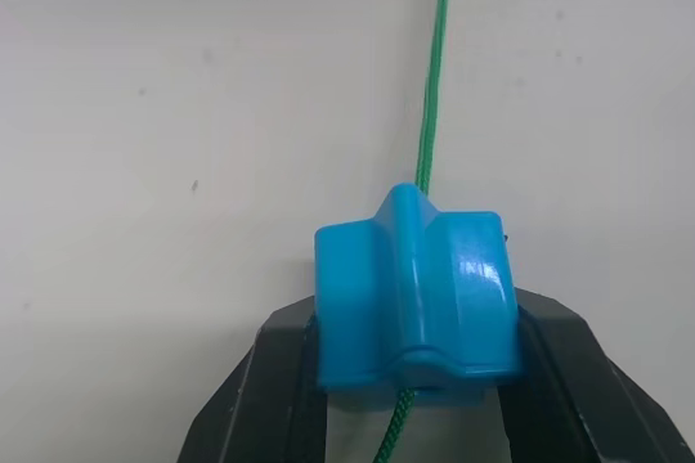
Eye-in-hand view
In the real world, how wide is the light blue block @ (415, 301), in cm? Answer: Somewhere near 3.2 cm.
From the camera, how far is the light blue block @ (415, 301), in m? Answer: The light blue block @ (415, 301) sits about 0.075 m away.
